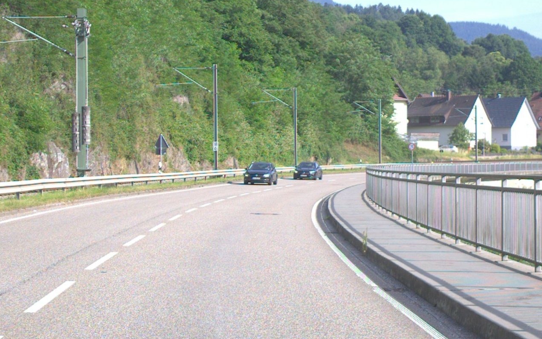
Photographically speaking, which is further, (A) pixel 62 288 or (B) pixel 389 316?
(A) pixel 62 288

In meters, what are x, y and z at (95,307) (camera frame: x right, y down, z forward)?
(-1.83, 1.44, 15.24)

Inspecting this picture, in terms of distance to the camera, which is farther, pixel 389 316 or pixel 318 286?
pixel 318 286

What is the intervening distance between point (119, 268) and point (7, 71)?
6007 centimetres

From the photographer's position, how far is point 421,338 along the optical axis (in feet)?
43.2

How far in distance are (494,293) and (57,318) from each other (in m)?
4.71

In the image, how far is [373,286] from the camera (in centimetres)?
1872

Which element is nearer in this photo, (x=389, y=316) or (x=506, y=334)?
(x=506, y=334)

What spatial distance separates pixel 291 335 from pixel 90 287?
498 cm

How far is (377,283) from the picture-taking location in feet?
63.4

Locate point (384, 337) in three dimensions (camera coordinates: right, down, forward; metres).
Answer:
(1.01, 1.48, 13.07)

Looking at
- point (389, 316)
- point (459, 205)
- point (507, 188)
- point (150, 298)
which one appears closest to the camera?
point (389, 316)

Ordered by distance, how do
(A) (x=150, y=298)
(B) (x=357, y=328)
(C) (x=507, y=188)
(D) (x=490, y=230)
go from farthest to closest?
(D) (x=490, y=230) > (C) (x=507, y=188) > (A) (x=150, y=298) > (B) (x=357, y=328)

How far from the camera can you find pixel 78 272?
774 inches

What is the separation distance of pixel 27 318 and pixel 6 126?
57.6 m

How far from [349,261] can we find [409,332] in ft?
32.0

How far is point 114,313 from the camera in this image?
48.4 feet

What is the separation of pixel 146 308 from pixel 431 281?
3850mm

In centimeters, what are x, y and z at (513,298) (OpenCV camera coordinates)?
(248, 131, 1504)

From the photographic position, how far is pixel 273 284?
18.6 m

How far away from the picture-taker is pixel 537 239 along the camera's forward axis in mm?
18846

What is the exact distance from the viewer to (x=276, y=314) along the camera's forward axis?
14966 millimetres

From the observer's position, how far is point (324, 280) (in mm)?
19469
